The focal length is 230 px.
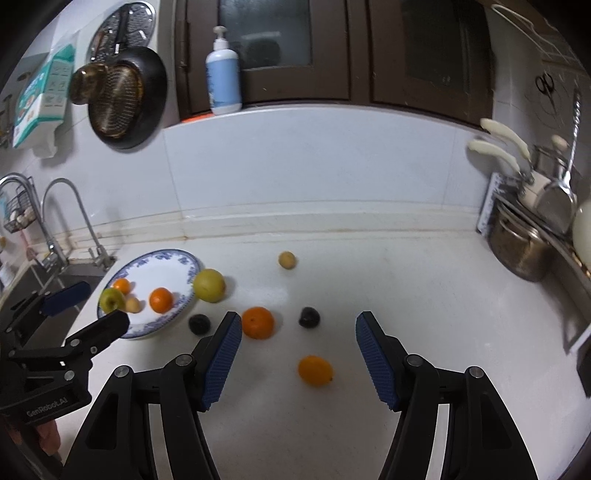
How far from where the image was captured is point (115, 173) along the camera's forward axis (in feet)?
1.227

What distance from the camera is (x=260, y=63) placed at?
32.9 centimetres

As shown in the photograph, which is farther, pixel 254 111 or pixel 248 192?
pixel 248 192

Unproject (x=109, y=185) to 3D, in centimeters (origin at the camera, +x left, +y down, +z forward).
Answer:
(45.6, -16.7, 38.8)

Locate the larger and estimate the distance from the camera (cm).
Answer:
[161,299], 27.9 cm

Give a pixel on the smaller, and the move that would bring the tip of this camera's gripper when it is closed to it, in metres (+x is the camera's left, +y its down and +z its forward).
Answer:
(121, 285), offset (0.316, 0.019, 0.182)

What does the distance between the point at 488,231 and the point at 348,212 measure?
1.230 feet

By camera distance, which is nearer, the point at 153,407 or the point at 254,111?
the point at 153,407

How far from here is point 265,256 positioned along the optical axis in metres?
0.403

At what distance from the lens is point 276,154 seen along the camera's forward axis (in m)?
0.381

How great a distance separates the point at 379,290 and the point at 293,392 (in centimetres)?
19.4

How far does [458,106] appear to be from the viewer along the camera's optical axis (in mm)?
346

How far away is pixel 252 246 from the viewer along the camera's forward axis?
431 mm

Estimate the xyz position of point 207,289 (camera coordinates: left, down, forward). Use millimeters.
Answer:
(126, 49, 293)

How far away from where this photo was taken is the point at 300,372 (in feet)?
0.696

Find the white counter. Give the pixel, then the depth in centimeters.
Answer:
[406, 295], 31.2 centimeters

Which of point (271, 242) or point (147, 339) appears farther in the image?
point (271, 242)

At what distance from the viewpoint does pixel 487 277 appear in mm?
325

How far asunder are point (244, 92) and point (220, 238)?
0.311 metres

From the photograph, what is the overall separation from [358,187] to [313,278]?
0.671ft
